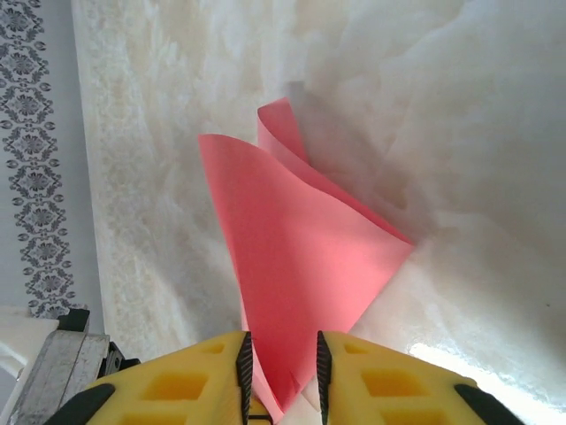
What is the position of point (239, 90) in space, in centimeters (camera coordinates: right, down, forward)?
(-2.3, -6.7, 18.5)

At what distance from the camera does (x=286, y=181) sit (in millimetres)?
136

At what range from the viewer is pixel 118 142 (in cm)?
38.7

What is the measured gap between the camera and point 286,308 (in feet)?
0.500

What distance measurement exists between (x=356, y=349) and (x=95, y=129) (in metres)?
0.502

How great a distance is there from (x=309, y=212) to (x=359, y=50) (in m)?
0.061

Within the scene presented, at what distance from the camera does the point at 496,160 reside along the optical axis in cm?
9.2

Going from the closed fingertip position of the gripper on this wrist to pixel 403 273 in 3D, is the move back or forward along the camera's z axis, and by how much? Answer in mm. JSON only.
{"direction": "forward", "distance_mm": 26}

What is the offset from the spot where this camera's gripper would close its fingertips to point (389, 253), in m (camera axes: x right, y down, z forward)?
(0.036, -0.023, 0.026)

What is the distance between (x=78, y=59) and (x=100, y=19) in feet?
0.510

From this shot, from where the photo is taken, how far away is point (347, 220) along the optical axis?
0.125 metres

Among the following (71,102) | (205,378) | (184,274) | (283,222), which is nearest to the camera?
(205,378)

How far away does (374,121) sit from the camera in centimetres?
12.1

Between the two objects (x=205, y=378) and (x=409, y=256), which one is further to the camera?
(x=409, y=256)

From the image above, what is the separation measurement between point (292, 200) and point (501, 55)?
80 millimetres

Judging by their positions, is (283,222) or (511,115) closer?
(511,115)

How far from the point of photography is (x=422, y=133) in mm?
107

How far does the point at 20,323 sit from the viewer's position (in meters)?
0.145

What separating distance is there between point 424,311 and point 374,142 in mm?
60

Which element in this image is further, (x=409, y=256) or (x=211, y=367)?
(x=409, y=256)

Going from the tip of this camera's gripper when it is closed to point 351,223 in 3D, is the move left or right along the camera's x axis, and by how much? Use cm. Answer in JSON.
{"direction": "right", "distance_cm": 2.4}

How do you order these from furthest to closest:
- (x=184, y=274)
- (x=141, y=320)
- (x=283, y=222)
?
(x=141, y=320) → (x=184, y=274) → (x=283, y=222)

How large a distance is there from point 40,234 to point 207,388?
0.646 meters

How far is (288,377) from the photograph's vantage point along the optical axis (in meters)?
0.164

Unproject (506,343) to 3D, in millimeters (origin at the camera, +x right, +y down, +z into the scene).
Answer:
(62, 36, 96)

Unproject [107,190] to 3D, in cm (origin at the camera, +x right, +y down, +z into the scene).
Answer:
(-23.7, -3.4, 46.6)

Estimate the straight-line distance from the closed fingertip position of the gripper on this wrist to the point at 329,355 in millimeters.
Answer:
19
